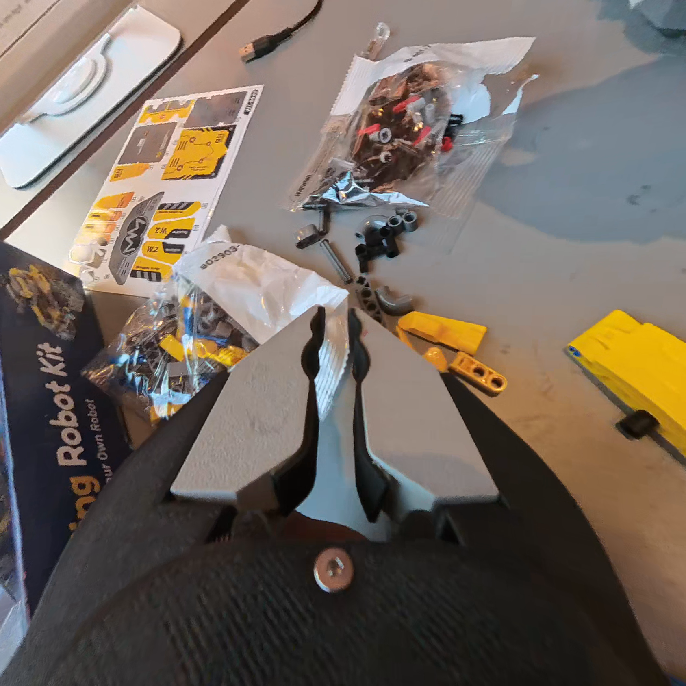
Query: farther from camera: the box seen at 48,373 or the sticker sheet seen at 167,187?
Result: The sticker sheet.
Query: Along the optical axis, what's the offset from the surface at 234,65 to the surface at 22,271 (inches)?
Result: -3.5 inches.
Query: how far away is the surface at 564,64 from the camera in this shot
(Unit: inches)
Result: 7.3 inches.
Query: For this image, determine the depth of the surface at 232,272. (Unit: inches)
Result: 6.6 inches.
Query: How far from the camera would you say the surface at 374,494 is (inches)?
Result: 2.9 inches.
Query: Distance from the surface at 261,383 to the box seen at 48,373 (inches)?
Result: 5.7 inches.
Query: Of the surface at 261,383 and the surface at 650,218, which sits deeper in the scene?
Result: The surface at 650,218.
